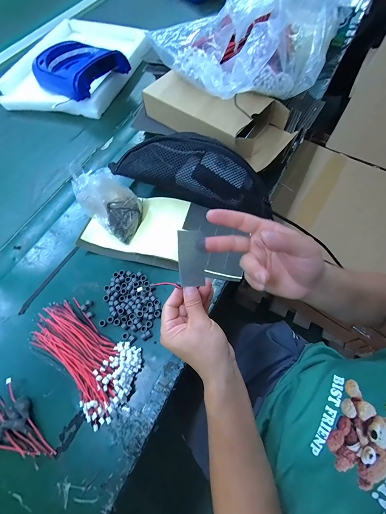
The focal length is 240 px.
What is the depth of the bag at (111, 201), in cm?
42.7
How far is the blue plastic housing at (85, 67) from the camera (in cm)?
61.3
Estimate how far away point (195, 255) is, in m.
0.26
